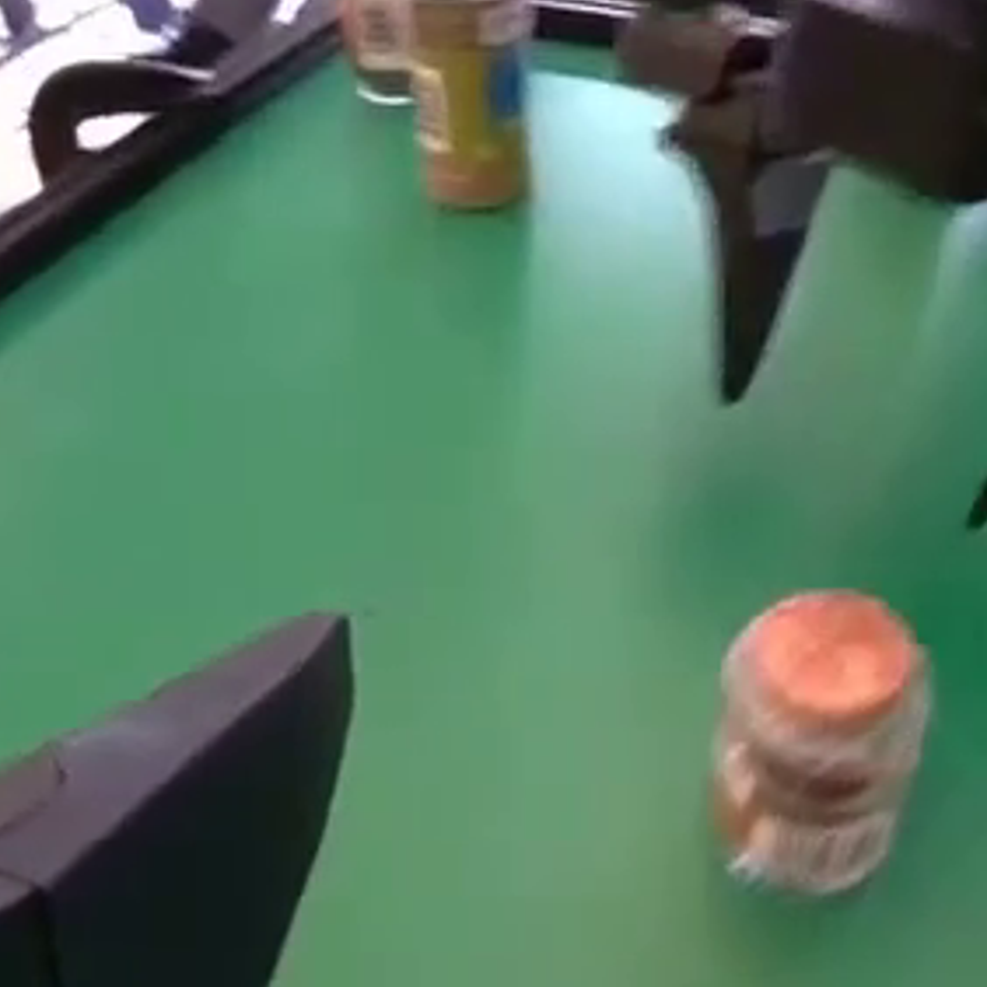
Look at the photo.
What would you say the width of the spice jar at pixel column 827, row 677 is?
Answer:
3.7 cm
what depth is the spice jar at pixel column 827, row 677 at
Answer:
20.2 cm
